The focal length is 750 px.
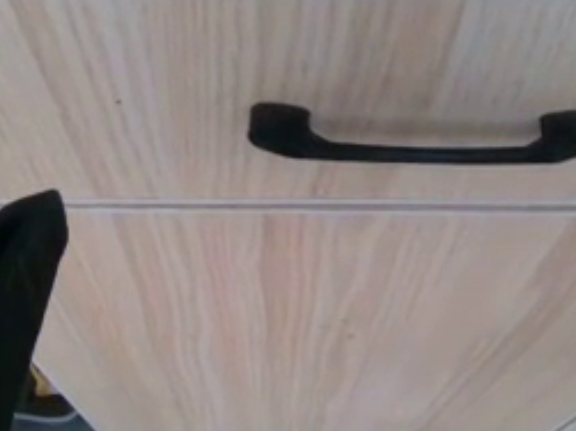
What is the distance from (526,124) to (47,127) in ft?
0.573

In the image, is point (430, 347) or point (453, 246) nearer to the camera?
point (453, 246)

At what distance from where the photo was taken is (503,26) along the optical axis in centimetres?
23.3

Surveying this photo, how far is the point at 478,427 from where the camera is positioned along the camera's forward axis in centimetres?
67.5

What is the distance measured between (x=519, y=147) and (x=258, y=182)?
0.104 meters

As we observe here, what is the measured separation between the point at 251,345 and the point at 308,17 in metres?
0.287

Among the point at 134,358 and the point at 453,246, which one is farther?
the point at 134,358

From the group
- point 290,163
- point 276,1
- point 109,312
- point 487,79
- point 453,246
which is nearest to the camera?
point 276,1

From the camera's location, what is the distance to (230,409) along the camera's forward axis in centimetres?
60.7

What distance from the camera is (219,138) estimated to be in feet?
0.930

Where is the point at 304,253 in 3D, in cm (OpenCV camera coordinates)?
(0.9, 1.9, 36.4)

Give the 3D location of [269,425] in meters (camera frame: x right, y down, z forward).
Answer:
(-0.015, 0.184, 0.655)

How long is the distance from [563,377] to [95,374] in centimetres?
33.9

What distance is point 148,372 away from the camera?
519 millimetres

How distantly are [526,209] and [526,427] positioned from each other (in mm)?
425

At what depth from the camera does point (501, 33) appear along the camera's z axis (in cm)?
23.6

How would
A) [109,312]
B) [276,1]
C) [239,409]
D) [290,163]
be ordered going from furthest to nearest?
[239,409] > [109,312] > [290,163] > [276,1]

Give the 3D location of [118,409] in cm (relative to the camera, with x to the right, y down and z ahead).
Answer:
(-13.3, 15.4, 59.9)

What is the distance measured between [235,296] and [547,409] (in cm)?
35.4

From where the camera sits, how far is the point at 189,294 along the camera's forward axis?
0.407 meters

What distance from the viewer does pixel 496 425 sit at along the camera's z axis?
2.220 feet

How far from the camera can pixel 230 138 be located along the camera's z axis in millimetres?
283

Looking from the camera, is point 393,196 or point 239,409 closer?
point 393,196
